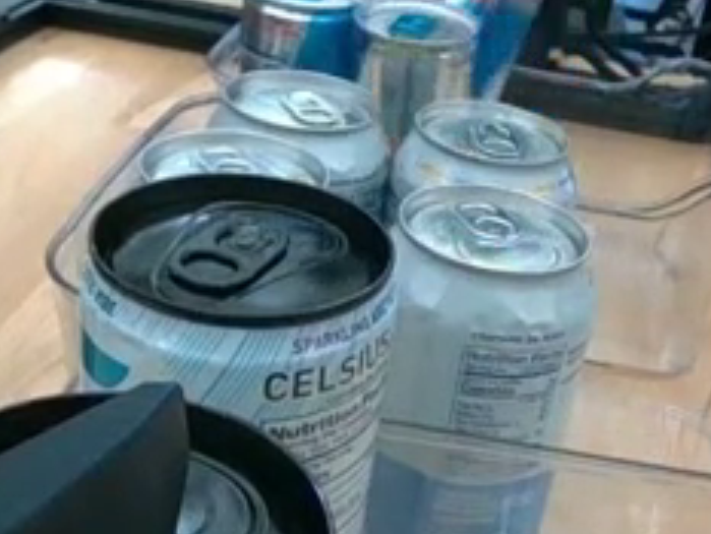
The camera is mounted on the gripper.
Looking at this photo, what's the depth of the spot at column 53, row 108 in mm? 658
Please compare the spot at column 251, row 53 and the spot at column 468, row 294 and say which is nearer to the camera. spot at column 468, row 294
Is the spot at column 68, row 480 nearer the camera than the spot at column 334, row 68 is? Write 1 for yes and 0 for no. 1
What is the depth value of the spot at column 547, row 144 in mm? 342
Less than 790 mm between the lens and the spot at column 291, row 96? Write 1 for yes and 0 for no. 1
How far is the spot at column 547, row 144 from the spot at column 53, row 108 in mm? 415
Measure how far the spot at column 468, row 294 and the spot at column 334, row 68 are from each other. I need it in mm. 202
